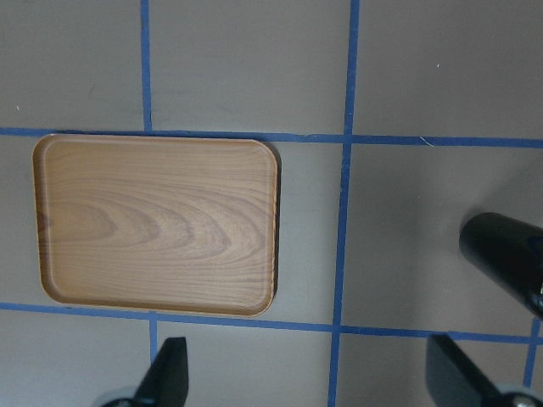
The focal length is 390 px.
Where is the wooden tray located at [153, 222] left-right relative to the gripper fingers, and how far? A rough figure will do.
Left by 16 centimeters
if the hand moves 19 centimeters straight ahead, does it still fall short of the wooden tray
Yes
